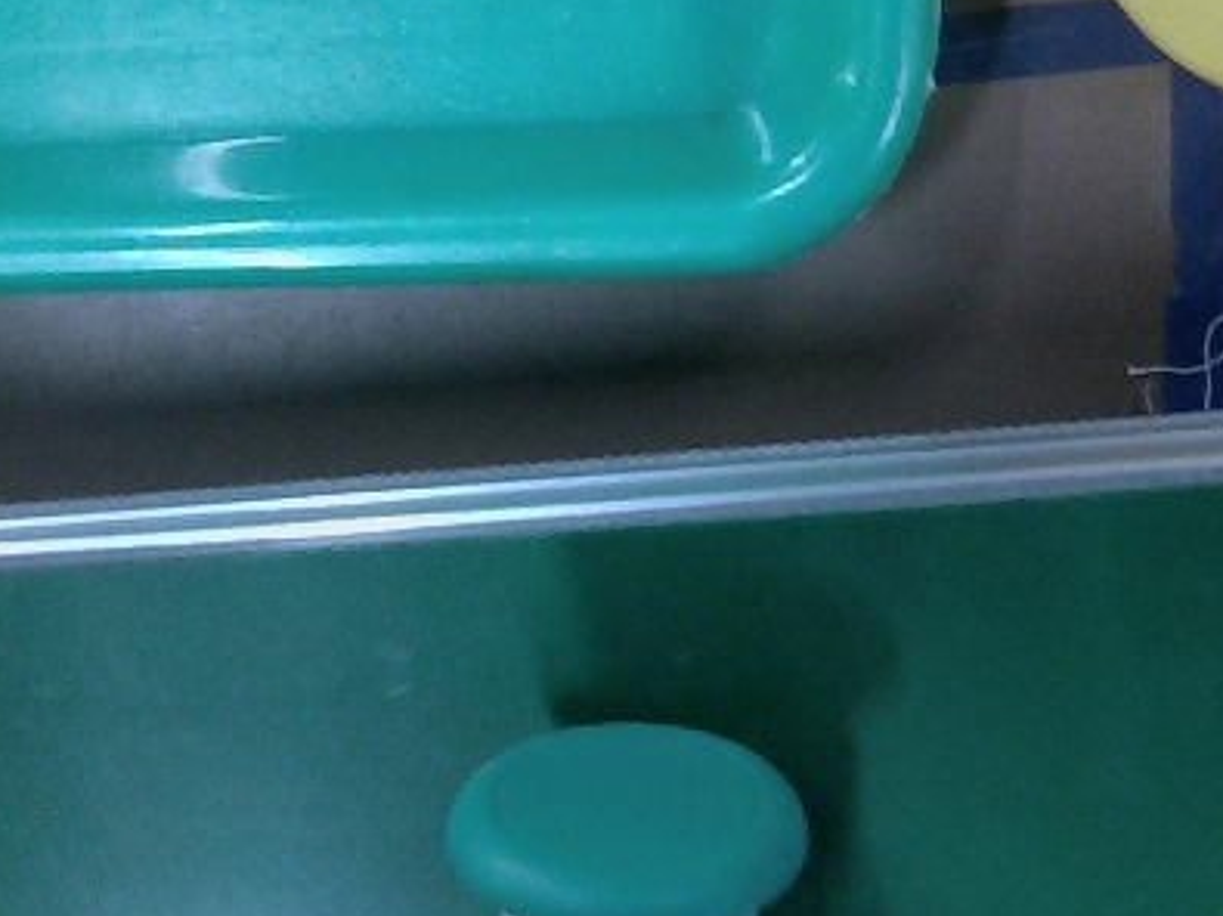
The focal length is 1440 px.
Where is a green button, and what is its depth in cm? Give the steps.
Location: (623, 833)
Endpoints: (450, 833), (806, 833)
Size in pixels = 806 − 450 = 356 px
True size ≈ 4.0 cm
Distance = focal length × true size ÷ size in pixels = 1440 × 4.0 ÷ 356 = 16.2 cm
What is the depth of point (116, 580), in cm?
17.5
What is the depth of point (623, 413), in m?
0.23
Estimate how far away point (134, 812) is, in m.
0.18
